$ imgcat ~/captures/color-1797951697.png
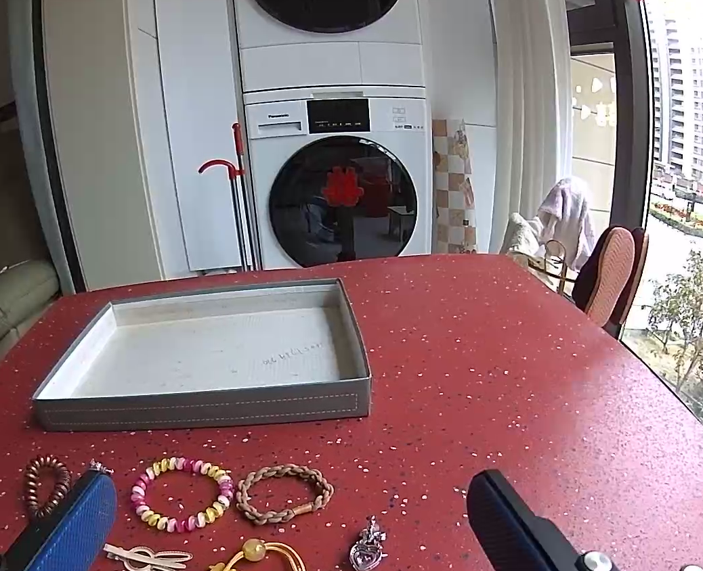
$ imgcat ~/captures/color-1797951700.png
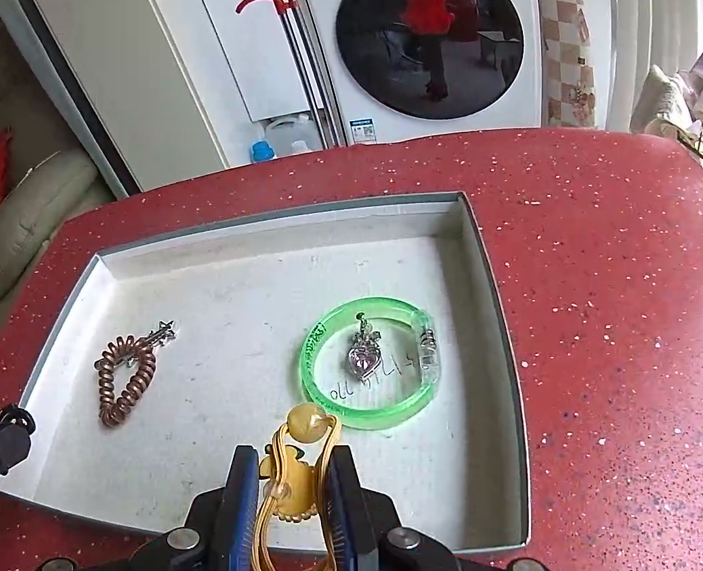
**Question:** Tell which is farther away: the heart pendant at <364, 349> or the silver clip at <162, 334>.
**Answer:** the silver clip

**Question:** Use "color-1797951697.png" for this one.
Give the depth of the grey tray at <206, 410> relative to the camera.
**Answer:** ~29.3 cm

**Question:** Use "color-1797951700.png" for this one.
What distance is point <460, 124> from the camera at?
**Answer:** ~113.9 cm

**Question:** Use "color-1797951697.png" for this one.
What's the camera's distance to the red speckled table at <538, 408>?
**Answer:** ~32.0 cm

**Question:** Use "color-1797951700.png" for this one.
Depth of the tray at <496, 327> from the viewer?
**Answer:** ~19.5 cm

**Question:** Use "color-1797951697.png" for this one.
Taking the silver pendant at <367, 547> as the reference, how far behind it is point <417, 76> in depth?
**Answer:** ~105.7 cm

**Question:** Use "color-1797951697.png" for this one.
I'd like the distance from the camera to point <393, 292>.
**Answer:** ~54.5 cm

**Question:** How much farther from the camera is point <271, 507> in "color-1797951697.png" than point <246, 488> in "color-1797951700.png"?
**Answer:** 14.7 cm

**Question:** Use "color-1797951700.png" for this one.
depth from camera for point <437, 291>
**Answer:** ~25.0 cm

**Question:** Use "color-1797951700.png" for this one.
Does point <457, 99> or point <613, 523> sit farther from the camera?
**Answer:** point <457, 99>

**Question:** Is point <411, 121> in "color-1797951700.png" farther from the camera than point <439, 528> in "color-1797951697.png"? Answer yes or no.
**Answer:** yes

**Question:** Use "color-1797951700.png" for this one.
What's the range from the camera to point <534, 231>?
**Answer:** ~28.1 cm

